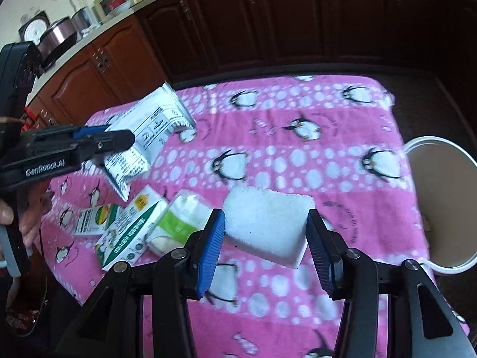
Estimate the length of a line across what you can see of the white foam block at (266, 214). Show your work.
Actual span ~ 4.0 cm
Opposite edges: (258, 256), (271, 190)
Span in the image = sqrt((271 - 258)**2 + (256 - 190)**2) = 67 px
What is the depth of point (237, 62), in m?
1.235
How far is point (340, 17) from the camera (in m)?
0.873
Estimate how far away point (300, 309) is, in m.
0.142
